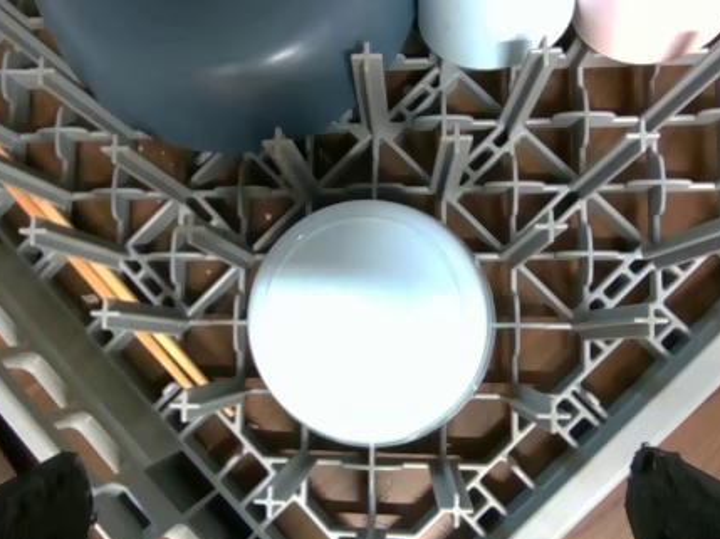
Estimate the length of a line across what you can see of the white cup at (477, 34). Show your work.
Real span ≈ 6.5 cm
Edge pixels: (422, 34), (563, 34)
Span in the image = 563 − 422 = 141 px
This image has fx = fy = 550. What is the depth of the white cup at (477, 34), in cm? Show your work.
Depth = focal length × real span / span in the image = 550 × 6.5 / 141 = 25.4 cm
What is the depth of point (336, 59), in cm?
24.1
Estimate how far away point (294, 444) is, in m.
0.311
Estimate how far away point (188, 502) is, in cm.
27.2
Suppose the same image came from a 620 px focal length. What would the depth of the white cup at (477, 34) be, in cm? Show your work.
Depth = focal length × real span / span in the image = 620 × 6.5 / 141 = 28.6 cm
